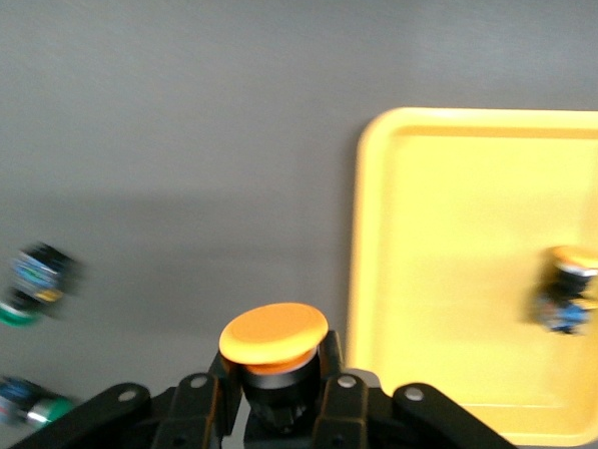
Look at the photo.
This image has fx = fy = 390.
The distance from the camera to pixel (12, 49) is 339 millimeters.
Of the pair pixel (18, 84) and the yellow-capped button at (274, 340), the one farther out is pixel (18, 84).
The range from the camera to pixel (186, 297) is 402 millimeters.
